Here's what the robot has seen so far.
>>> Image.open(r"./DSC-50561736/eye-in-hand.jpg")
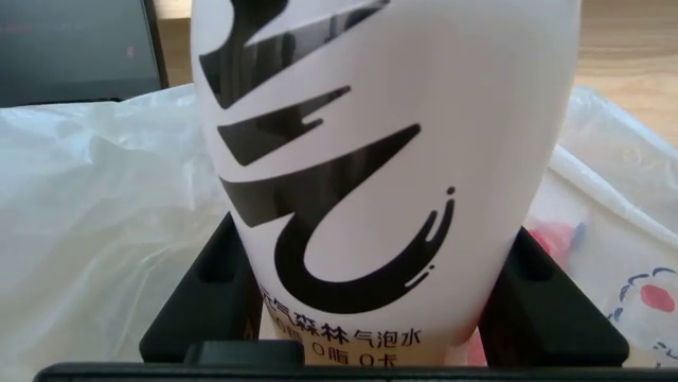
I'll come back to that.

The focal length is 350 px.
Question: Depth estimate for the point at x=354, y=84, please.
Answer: 4.9 centimetres

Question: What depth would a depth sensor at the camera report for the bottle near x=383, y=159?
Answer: 5.4 centimetres

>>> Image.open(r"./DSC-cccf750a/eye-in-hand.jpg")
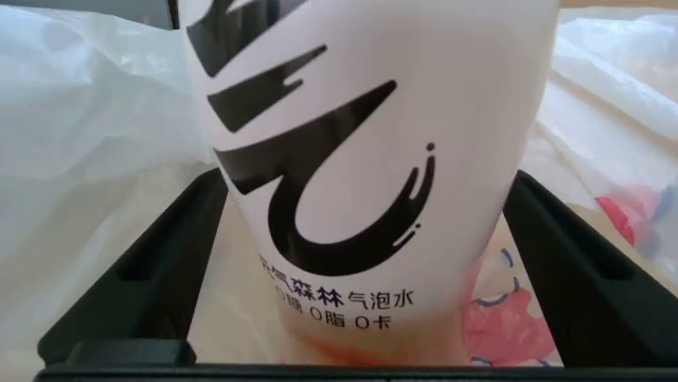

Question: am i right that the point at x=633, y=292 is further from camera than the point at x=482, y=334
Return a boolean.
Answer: false

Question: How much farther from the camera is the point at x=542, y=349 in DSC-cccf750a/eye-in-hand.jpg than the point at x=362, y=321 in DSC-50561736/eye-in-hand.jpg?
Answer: 8.5 centimetres

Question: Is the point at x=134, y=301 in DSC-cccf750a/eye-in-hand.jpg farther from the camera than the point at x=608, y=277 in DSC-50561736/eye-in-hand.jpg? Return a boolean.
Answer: false

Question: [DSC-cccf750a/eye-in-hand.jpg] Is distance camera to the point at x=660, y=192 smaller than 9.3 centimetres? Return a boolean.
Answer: false

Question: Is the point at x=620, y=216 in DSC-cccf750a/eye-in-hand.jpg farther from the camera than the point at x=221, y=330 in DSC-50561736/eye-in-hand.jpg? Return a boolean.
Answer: true

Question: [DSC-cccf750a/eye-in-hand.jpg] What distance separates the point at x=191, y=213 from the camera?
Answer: 9.4 centimetres

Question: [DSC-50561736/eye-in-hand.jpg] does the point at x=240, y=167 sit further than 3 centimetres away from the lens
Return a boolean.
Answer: true

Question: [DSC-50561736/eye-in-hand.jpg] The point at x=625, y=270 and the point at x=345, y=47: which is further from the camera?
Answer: the point at x=625, y=270

